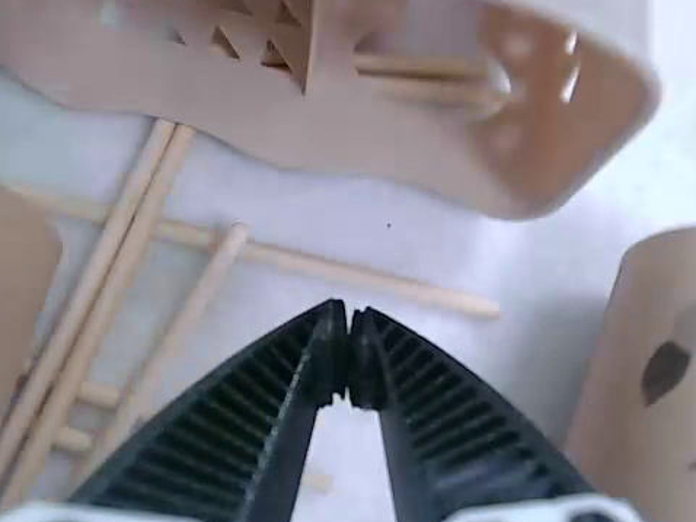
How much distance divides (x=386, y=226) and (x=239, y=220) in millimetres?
44

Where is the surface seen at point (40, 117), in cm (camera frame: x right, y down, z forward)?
(-9.2, -4.3, 19.9)

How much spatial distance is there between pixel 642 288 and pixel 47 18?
0.183 meters

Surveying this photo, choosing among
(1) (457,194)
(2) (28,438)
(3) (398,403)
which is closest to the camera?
(3) (398,403)

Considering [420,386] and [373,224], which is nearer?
[420,386]

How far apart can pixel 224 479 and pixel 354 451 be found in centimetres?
9.6

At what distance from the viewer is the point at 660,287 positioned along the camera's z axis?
14.6 centimetres

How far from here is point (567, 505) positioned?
8.0cm

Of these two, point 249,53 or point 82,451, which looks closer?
point 82,451

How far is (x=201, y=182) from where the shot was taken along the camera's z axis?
0.198m

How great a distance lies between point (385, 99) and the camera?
21.0 centimetres

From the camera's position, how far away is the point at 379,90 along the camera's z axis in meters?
0.210

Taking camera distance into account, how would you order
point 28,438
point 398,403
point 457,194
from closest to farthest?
point 398,403 < point 28,438 < point 457,194

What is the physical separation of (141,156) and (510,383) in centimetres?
12.7

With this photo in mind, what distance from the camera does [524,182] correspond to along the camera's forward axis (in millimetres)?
192

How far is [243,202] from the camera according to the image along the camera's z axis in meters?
0.198

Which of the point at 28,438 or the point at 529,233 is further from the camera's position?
the point at 529,233

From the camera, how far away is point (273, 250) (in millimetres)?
192

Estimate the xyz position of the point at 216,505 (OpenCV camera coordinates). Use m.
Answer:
(-0.017, 0.031, 0.085)

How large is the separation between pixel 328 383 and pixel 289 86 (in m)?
0.112

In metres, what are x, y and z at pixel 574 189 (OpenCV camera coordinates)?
(0.061, -0.019, 0.175)

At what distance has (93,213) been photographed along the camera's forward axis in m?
0.191

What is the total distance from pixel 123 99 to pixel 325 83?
0.062 meters
